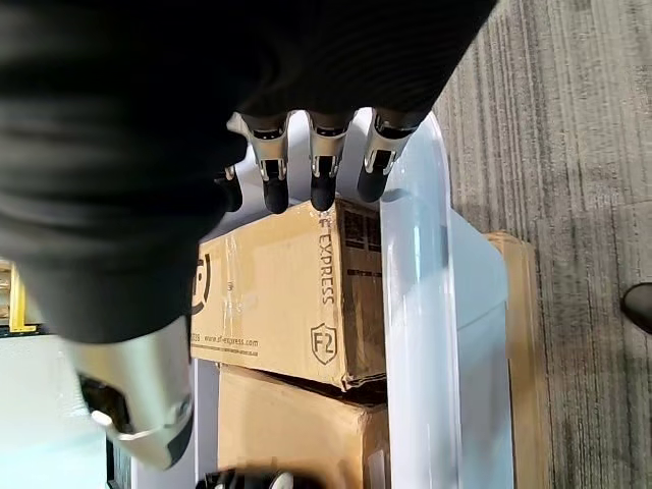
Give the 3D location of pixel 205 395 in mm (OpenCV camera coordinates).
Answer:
(-134, 172, 410)

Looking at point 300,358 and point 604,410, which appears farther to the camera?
point 604,410

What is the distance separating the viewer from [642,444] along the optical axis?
1.363ft

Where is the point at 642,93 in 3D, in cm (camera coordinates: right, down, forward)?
(44.0, -22.1, 41.7)

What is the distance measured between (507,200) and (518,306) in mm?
200

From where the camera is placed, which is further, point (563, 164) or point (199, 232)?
point (563, 164)

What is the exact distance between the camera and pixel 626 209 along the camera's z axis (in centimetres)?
43.0

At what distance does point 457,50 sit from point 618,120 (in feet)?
1.820

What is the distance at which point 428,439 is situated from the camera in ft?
0.495

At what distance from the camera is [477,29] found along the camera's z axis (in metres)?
0.064

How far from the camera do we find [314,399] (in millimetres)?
272

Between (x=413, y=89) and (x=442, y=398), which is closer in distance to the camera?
(x=413, y=89)

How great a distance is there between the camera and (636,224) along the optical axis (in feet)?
1.388

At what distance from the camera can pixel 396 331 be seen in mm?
159

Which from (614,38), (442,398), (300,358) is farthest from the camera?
(614,38)

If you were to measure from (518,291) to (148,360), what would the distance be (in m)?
0.452

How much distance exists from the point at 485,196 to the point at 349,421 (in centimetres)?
45.7

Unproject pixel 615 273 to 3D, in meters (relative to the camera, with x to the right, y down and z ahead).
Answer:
(0.415, 0.018, 0.437)

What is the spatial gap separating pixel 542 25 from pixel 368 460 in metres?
0.647

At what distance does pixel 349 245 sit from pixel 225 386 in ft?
0.838

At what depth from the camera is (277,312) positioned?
26.7 centimetres

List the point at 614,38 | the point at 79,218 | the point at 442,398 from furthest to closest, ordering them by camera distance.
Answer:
the point at 614,38 → the point at 442,398 → the point at 79,218

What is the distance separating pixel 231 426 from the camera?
36.5cm
